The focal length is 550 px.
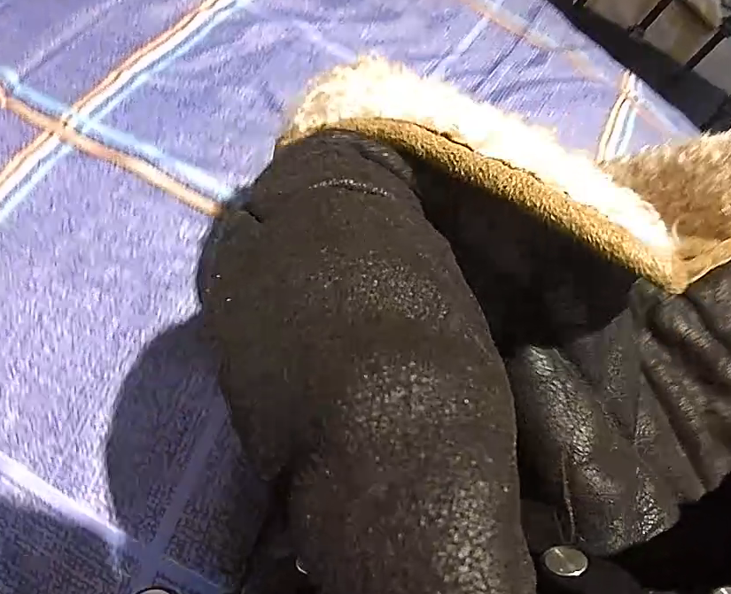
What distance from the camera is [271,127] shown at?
295mm

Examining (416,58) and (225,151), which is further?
(416,58)

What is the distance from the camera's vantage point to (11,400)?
19.0cm

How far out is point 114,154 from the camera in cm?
25.7

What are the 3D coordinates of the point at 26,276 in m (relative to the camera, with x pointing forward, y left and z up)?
(0.215, 0.157, 0.011)

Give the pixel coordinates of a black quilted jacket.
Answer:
(622, 385)

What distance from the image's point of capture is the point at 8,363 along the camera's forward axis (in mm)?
196

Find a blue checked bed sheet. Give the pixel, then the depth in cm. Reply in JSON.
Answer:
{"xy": [46, 250], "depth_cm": 22.3}

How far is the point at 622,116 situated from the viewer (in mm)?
399

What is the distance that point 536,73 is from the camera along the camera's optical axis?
1.285ft

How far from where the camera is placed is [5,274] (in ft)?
0.69

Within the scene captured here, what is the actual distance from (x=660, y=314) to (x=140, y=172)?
0.26 metres

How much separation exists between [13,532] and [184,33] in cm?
29.4

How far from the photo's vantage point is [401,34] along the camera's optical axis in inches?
14.41

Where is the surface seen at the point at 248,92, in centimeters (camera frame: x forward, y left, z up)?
(30.2, 7.2, 12.0)

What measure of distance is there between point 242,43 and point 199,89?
51 millimetres

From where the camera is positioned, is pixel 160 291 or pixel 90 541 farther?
pixel 160 291

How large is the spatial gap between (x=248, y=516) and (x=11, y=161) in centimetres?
21.3
